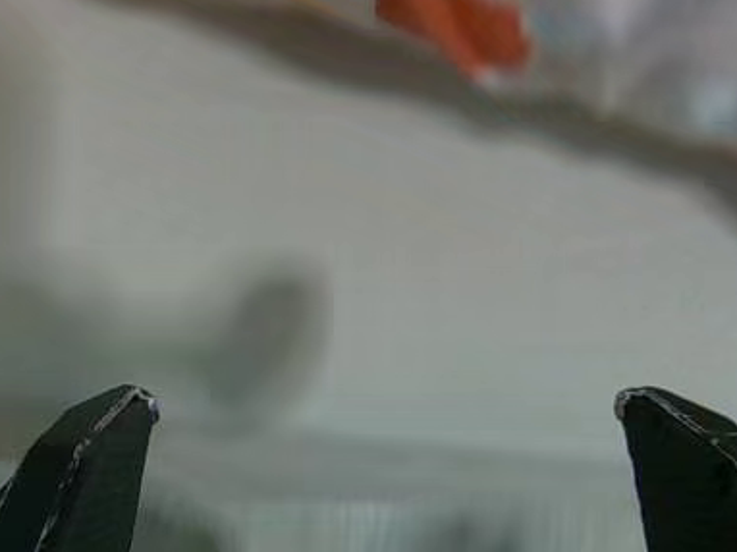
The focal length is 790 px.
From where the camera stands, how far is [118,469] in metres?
0.094

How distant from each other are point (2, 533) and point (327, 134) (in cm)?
18.9

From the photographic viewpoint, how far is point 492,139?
0.839 feet

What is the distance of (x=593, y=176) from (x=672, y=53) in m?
0.084

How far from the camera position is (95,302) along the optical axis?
0.773 ft

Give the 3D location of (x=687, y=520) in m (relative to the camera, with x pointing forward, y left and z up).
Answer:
(0.092, -0.038, -0.029)

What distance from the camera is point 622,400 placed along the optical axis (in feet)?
0.379

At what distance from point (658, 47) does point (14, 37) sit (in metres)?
0.177

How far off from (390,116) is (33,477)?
0.624ft

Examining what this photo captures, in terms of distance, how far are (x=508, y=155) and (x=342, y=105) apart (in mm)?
55

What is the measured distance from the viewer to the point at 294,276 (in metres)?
0.248

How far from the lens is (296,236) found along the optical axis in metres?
0.247

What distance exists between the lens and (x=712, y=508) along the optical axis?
0.283ft

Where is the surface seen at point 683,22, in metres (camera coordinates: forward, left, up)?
(0.171, -0.066, 0.053)

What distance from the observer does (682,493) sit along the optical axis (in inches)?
3.68

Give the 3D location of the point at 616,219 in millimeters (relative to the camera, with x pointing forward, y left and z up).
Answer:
(260, -81, 18)

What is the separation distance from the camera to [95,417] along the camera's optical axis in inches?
3.65
